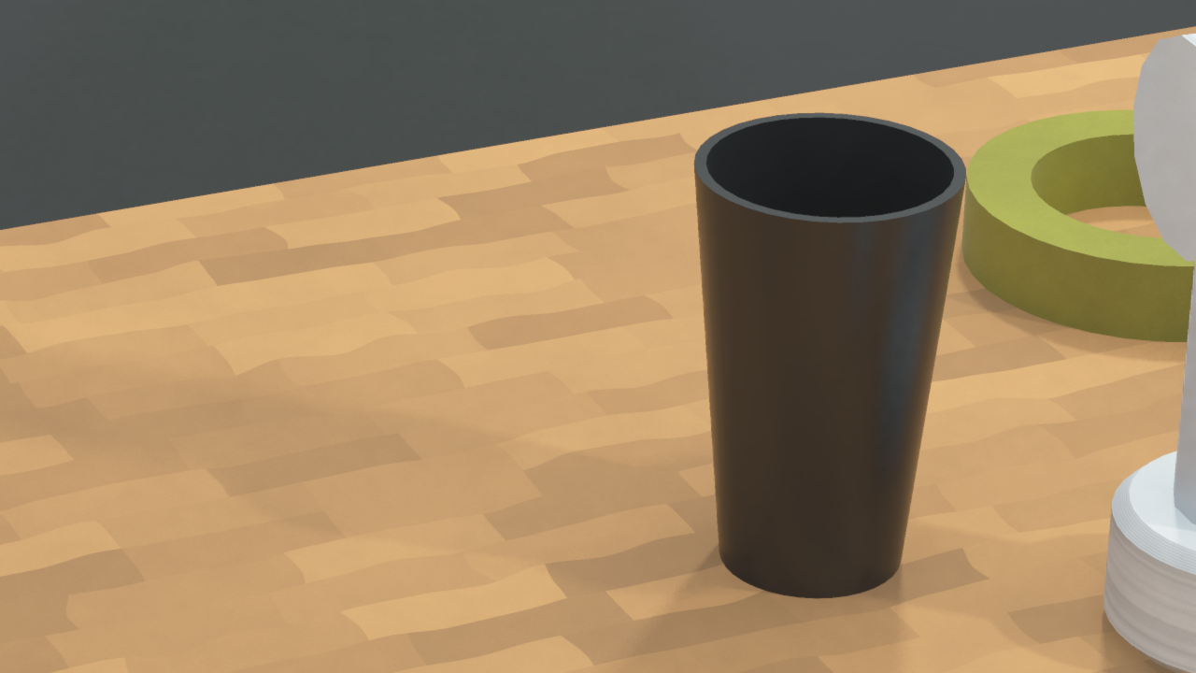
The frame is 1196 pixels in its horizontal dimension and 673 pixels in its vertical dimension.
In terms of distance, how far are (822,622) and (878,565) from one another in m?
0.02

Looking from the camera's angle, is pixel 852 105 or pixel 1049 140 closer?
pixel 1049 140

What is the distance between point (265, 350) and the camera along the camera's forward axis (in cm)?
117.6

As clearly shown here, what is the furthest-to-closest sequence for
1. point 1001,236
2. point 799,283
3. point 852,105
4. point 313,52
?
point 313,52, point 852,105, point 1001,236, point 799,283

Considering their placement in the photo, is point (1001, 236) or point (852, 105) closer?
point (1001, 236)

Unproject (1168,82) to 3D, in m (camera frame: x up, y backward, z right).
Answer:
(0.060, -0.984, 0.135)

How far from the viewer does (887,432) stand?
1.04 meters

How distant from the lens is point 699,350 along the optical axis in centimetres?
118.2

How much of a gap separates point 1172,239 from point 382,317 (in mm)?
285

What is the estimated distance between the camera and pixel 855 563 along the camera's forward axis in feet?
3.45

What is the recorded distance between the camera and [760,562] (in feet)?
3.46

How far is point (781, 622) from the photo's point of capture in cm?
104.5

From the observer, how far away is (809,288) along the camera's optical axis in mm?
1009

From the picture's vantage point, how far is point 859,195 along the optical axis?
3.484ft

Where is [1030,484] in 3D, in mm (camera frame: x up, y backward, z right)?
(-40, -1114, 116)

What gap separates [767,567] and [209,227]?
26.8 centimetres

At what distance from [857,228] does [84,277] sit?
0.30 metres
